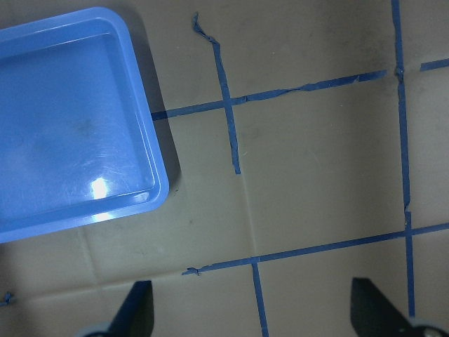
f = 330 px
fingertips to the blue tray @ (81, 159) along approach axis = 30 cm.
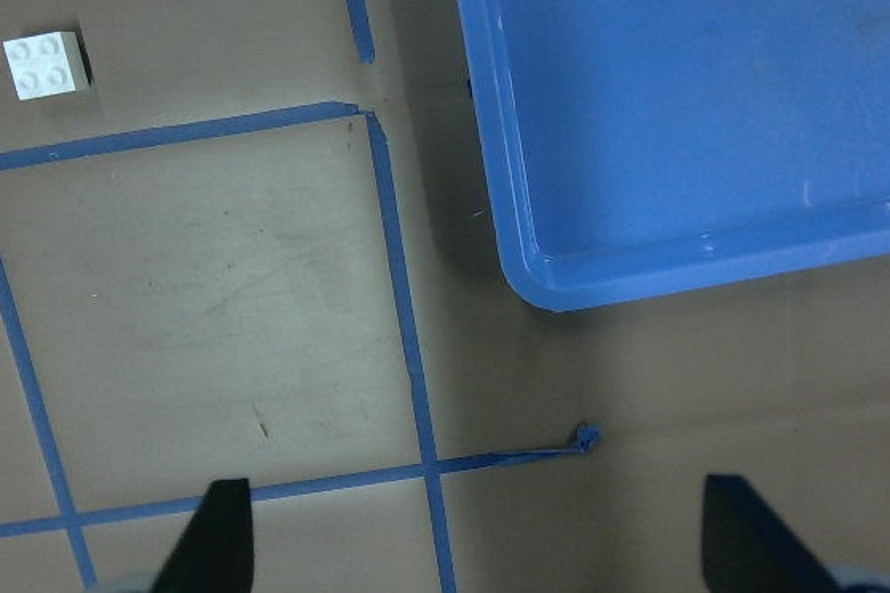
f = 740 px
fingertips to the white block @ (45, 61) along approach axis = 25 cm.
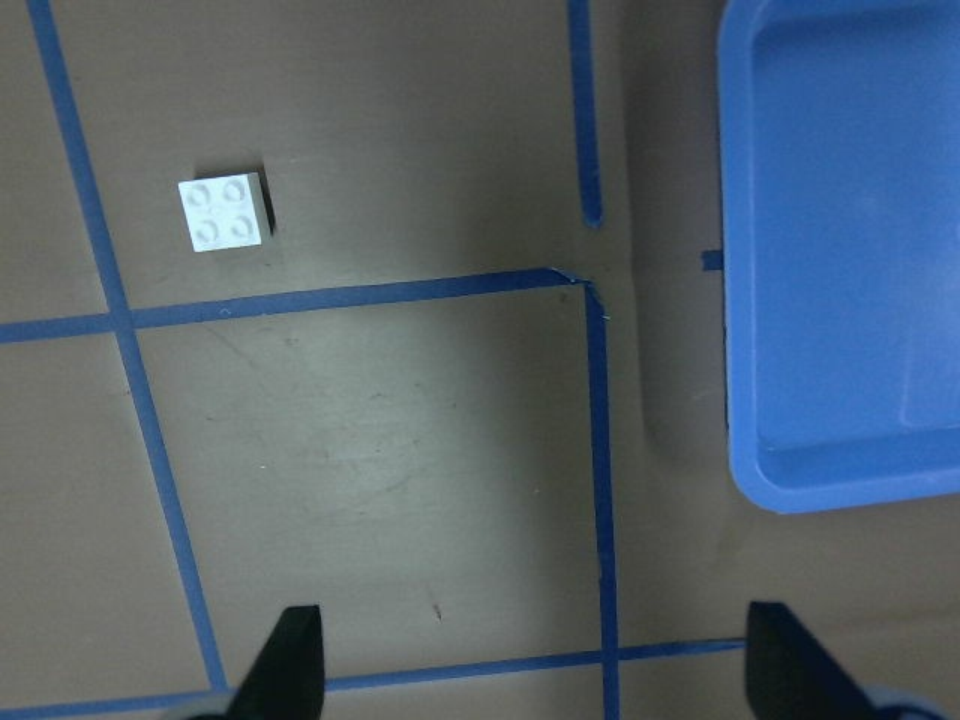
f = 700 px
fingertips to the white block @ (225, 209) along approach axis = 17 cm.
